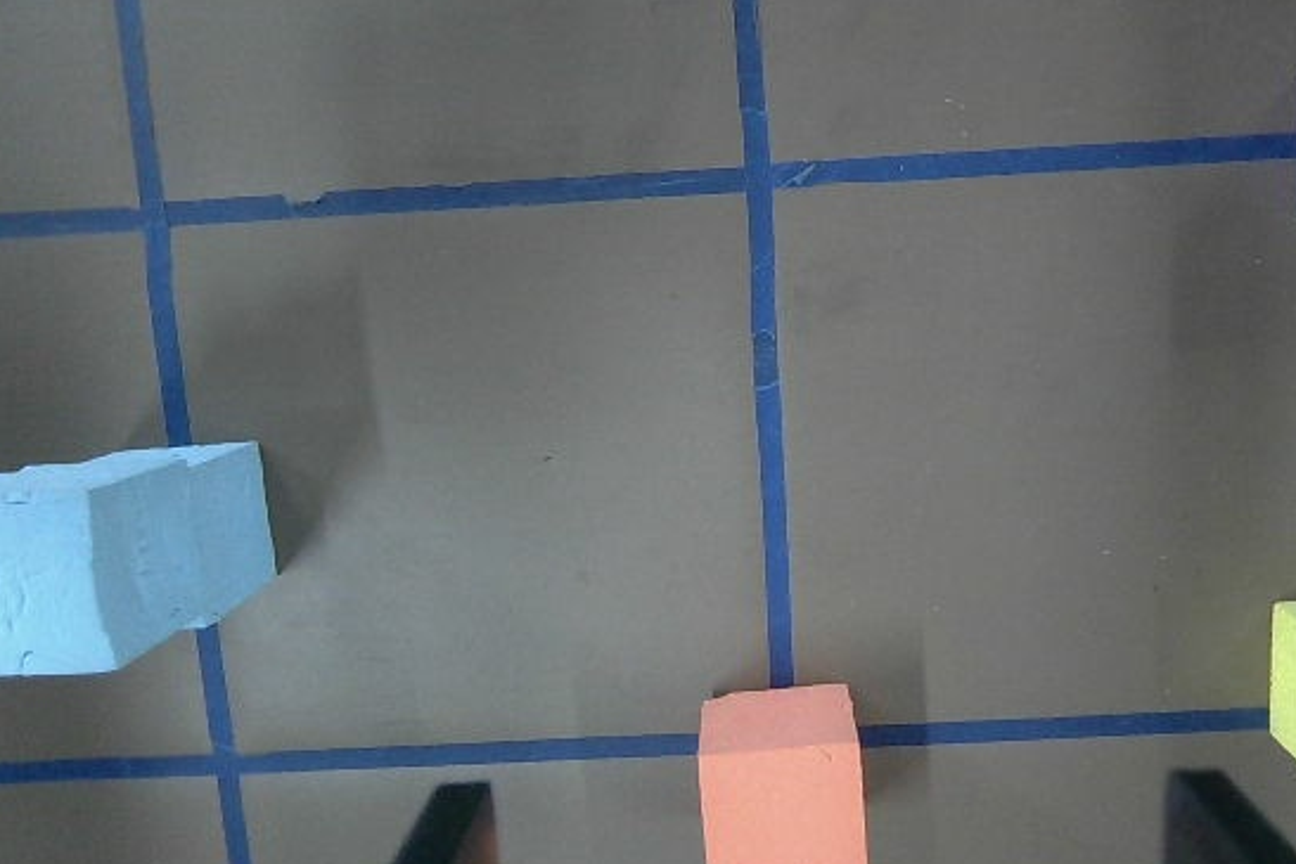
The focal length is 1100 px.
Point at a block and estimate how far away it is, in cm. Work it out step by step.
Position in the image: (780, 761)
Edges: (703, 796), (861, 785)
Span in pixels = √((861 - 703)² + (796 - 785)²) = 158 px
True span ≈ 5.9 cm
Depth = focal length · true span / span in pixels = 1100 · 5.9 / 158 = 41.1 cm
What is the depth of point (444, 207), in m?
0.439
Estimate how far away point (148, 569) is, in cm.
37.8
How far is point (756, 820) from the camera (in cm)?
41.1
